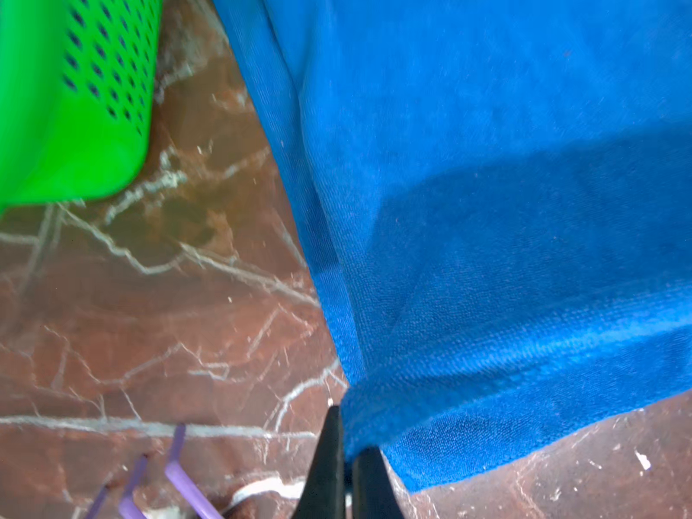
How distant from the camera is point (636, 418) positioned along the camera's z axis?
0.174m

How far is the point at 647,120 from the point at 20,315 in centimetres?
36.7

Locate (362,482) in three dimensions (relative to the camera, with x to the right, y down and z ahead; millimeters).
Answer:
(4, 46, 64)

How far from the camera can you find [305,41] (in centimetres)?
15.9

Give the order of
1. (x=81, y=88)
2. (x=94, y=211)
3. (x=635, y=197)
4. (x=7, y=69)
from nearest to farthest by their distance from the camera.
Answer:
(x=7, y=69) < (x=81, y=88) < (x=635, y=197) < (x=94, y=211)

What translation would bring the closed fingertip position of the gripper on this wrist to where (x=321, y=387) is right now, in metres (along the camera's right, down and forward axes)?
(-0.016, 0.022, 0.084)

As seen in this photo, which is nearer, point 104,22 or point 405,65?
point 104,22

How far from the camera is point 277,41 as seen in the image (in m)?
0.163

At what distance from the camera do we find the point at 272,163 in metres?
0.174

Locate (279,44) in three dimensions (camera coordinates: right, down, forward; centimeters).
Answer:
(-3.7, -11.2, 16.3)

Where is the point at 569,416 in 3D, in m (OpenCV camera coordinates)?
(0.132, 0.087, 0.170)

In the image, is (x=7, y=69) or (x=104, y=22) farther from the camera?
(x=104, y=22)

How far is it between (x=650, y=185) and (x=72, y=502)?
1.194ft

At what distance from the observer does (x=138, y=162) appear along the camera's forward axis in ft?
0.541

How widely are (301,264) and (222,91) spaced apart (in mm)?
107

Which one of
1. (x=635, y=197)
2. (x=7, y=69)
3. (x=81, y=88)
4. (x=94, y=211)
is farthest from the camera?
(x=94, y=211)

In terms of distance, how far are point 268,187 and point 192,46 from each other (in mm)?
90

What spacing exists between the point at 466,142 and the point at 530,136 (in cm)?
3.3

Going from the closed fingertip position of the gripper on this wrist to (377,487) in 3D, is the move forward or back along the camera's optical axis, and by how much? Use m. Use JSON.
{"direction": "back", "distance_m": 0.032}

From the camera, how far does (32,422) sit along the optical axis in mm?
184

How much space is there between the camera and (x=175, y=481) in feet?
0.522

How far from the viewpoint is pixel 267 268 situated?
177 millimetres

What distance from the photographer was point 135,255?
0.587 ft

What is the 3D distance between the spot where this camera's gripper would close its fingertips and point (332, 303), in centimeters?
8.3

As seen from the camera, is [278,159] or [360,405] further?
[278,159]

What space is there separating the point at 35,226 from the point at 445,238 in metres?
0.240

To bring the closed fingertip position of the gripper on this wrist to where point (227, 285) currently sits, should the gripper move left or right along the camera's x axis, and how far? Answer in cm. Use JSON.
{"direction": "left", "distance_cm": 7.2}
